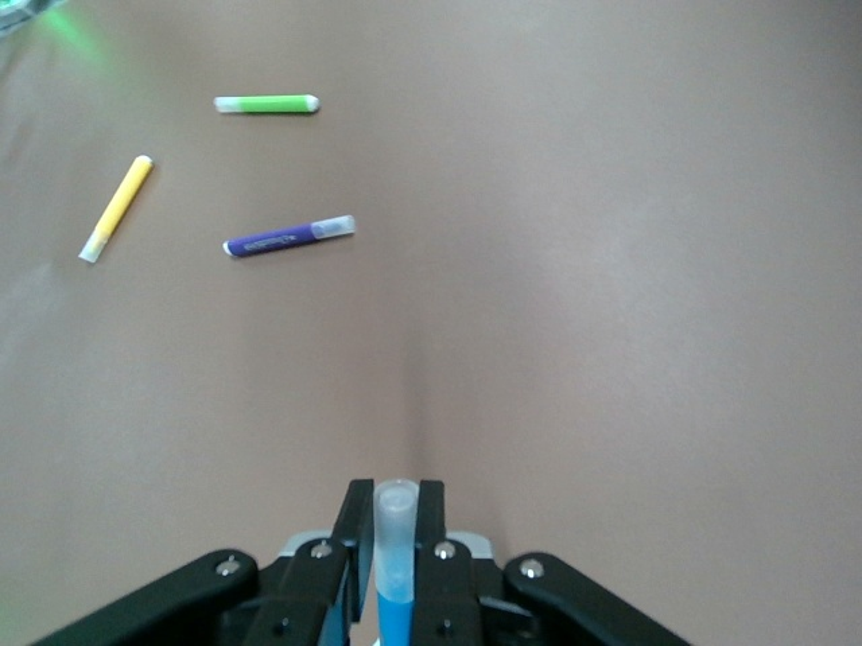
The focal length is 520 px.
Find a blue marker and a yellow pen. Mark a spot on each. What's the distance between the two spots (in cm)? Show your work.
Blue marker: at (396, 497), depth ≈ 15.5 cm
Yellow pen: at (115, 209), depth ≈ 57.0 cm
Offset across the image ≈ 38.5 cm
Depth offset = 57.0 − 15.5 = 41.5 cm
Total distance = √(offset across the image² + depth offset²) = √(38.5² + 41.5²) = 56.6 cm
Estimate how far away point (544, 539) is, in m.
0.324
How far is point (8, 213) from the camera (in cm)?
65.9
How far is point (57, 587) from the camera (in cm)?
44.0
